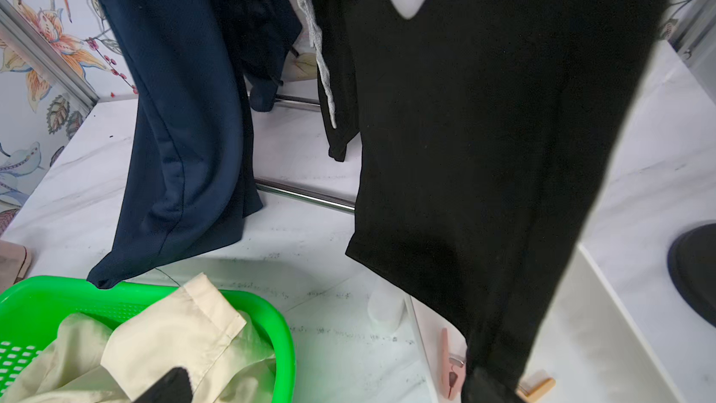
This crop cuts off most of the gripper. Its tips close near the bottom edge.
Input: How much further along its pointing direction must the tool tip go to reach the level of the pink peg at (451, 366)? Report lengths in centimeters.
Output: 12.9 cm
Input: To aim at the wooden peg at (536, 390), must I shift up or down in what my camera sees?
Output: down
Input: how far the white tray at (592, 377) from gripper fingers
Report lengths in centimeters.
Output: 29.7 cm
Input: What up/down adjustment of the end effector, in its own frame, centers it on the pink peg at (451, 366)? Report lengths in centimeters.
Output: 15.3 cm down
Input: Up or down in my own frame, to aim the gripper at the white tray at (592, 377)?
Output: down
